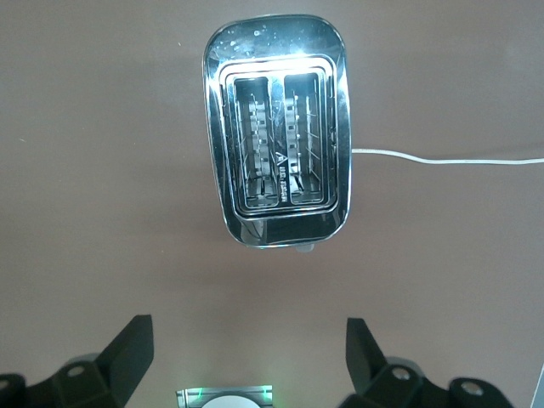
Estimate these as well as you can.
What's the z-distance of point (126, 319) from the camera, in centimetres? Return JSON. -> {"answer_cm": 61.6}
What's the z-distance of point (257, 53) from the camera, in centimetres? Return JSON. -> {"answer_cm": 32.7}
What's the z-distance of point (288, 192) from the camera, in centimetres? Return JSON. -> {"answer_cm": 37.3}
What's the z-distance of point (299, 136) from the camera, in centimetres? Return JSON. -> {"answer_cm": 45.7}
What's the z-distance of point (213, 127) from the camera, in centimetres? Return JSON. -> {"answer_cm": 34.8}
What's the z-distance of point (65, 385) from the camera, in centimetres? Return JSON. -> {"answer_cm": 9.8}
